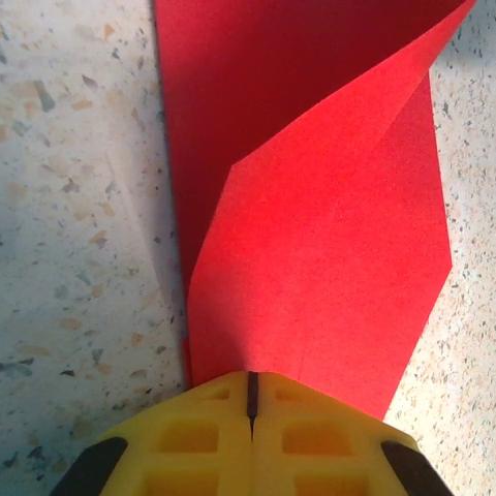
Relative to my fingers, the paper at (330, 238) is on my right.
Depth-wise, along the approach, the paper at (330, 238) lies in front of the fingers by 2.9 cm.
In the camera picture, the jaws need to travel toward the paper at (330, 238) by going up.
